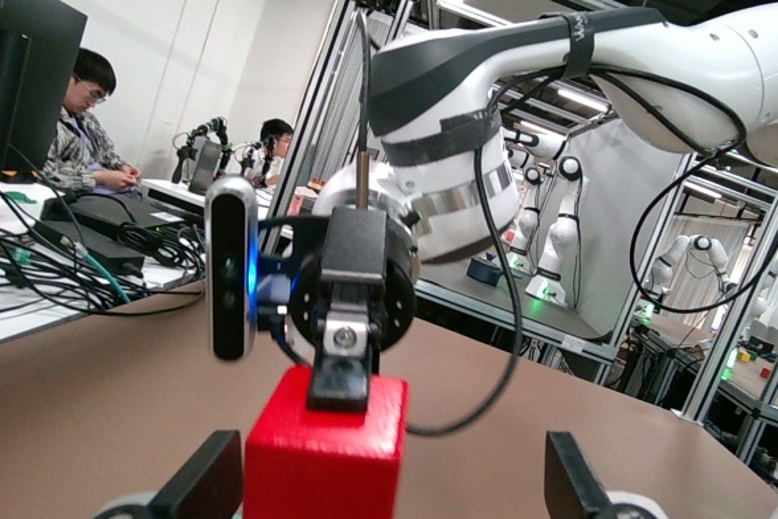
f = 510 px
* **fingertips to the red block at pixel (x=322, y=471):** 2.8 centimeters
